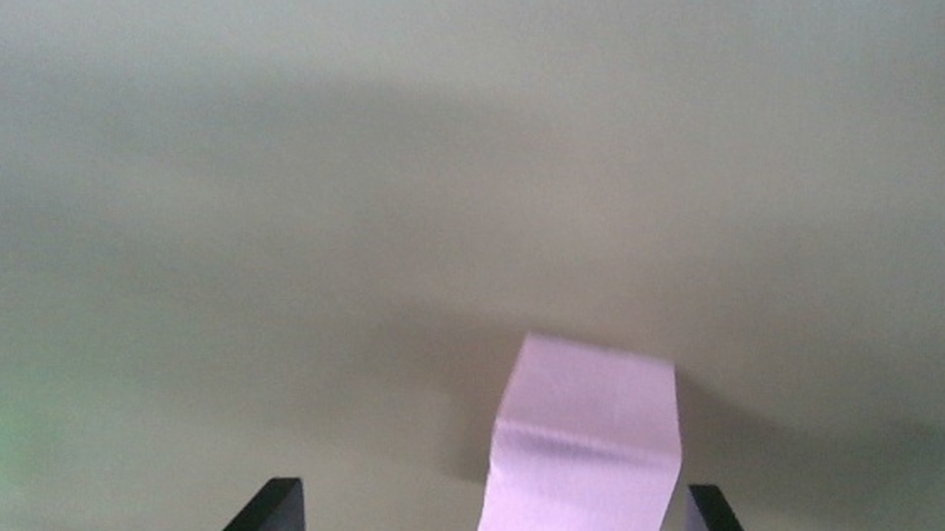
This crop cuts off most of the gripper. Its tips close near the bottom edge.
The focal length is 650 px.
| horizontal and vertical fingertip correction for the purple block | Right: 1.0 inches and up: 0.1 inches. |
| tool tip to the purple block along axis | 1.5 inches. |
